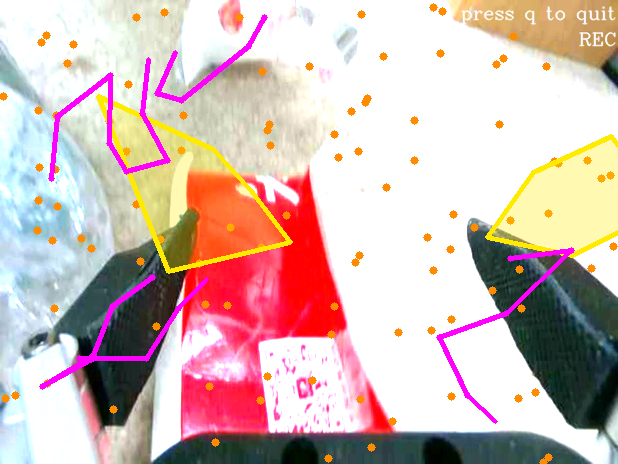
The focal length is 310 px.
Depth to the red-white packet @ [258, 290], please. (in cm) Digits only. 13.2
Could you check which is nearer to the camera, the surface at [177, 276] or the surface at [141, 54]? surface at [177, 276]
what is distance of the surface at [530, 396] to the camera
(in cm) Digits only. 16.5
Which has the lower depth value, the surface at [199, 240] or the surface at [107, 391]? surface at [107, 391]
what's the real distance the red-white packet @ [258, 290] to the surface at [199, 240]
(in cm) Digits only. 3.0
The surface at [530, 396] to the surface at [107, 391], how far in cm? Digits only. 19.2
